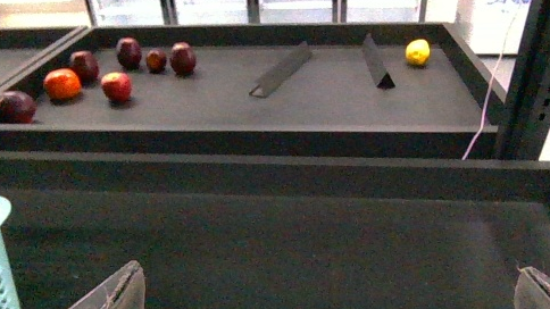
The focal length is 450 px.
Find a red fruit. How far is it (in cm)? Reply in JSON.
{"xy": [116, 84], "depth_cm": 116.7}
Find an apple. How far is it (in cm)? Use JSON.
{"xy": [128, 52], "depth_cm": 138.3}
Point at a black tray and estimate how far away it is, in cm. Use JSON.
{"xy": [323, 291], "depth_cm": 62.4}
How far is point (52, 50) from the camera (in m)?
1.335
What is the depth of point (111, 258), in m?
0.690
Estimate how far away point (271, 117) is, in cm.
108.1
